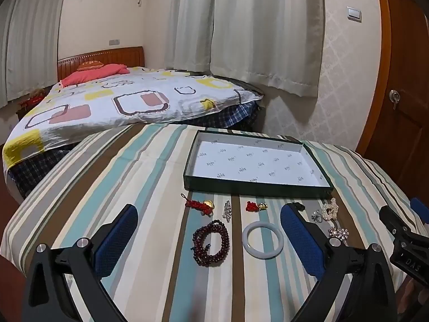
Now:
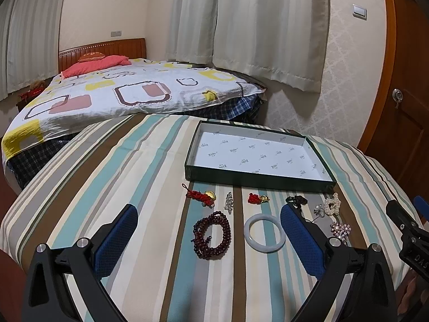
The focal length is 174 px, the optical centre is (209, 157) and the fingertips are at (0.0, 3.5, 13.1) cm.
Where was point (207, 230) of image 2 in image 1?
[206, 238]
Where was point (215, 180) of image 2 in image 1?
[213, 189]
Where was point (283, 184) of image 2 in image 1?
[281, 192]
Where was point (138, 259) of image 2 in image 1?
[140, 267]
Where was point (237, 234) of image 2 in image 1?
[235, 242]
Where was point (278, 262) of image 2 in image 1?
[276, 267]
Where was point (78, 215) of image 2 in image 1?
[80, 223]
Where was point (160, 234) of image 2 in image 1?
[160, 243]
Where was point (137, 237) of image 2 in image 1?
[138, 245]
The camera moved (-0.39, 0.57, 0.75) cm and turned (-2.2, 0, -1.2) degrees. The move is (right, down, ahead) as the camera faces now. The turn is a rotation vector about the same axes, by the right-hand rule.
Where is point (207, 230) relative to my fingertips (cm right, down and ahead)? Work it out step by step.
Same point in image 1: (206, 238)
Lens distortion: small
Without the rotation = (206, 238) rotated by (2.2, 0, 1.2) degrees = (204, 230)
Shift in x = 204 - 207 = -3 px, too small to triangulate
Estimated depth ~ 24.2 cm
Right of the camera ~ -0.3 cm
Down from the camera ~ 10.9 cm
From the fingertips = (right, down, depth) - fingertips = (-0.3, 10.9, 24.2) - (0.0, 3.5, 13.1) = (-0.3, 7.4, 11.1) cm
If I closed now, would that point be between the fingertips? no
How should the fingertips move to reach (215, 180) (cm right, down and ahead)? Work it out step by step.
Same point in image 1: (213, 189)
Lens distortion: small
Without the rotation = (213, 189) rotated by (2.2, 0, 1.2) degrees = (212, 182)
Shift in x = 212 - 215 = -3 px, too small to triangulate
Estimated depth ~ 32.3 cm
Right of the camera = (x - centre x) * depth / focal length = (215 - 209) * 32.3 / 174 = 1.1 cm
Down from the camera = (y - centre y) * depth / focal length = (180 - 157) * 32.3 / 174 = 4.3 cm
From the fingertips = (right, down, depth) - fingertips = (1.1, 4.3, 32.3) - (0.0, 3.5, 13.1) = (1.1, 0.8, 19.2) cm
If I closed now, would that point be between the fingertips? no
